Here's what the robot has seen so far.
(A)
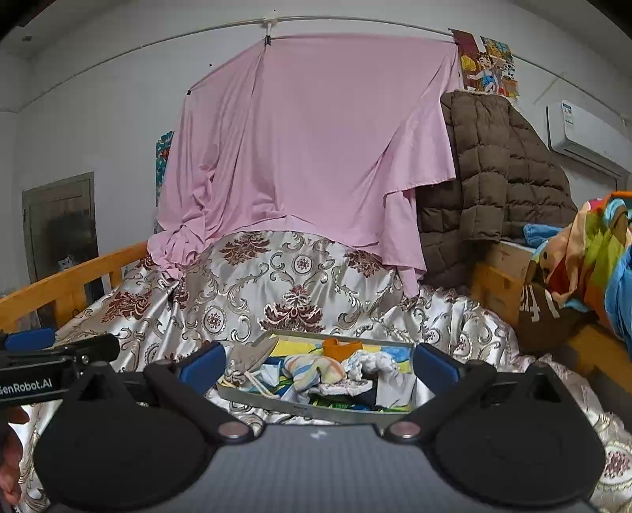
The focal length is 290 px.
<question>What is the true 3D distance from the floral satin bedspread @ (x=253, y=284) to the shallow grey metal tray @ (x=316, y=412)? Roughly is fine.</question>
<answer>Roughly 43 cm.</answer>
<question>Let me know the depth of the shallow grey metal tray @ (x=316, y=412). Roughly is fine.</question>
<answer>Roughly 44 cm.</answer>
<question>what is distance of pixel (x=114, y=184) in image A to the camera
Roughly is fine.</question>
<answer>Roughly 126 cm.</answer>
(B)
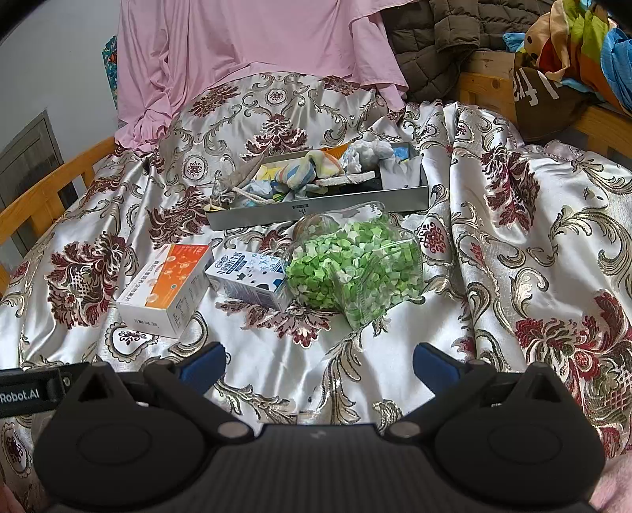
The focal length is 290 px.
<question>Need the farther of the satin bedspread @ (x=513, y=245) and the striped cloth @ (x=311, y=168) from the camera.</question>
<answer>The striped cloth.</answer>
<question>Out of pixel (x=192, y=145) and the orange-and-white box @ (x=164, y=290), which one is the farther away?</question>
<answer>Pixel (x=192, y=145).</answer>
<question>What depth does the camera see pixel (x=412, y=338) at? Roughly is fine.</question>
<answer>Roughly 24 cm.</answer>
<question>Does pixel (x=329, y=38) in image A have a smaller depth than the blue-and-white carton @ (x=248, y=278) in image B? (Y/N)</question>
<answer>N.</answer>
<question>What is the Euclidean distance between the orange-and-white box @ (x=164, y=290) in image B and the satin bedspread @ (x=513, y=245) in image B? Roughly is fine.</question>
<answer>Roughly 42 cm.</answer>
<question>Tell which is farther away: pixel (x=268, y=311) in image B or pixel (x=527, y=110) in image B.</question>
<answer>Pixel (x=527, y=110) in image B.</answer>
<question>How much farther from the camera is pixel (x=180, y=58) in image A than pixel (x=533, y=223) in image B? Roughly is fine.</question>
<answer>76 cm.</answer>
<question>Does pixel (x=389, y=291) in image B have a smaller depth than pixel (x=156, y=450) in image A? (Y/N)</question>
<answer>N.</answer>
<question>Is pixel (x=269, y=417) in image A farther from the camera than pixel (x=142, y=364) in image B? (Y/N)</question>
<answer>Y.</answer>
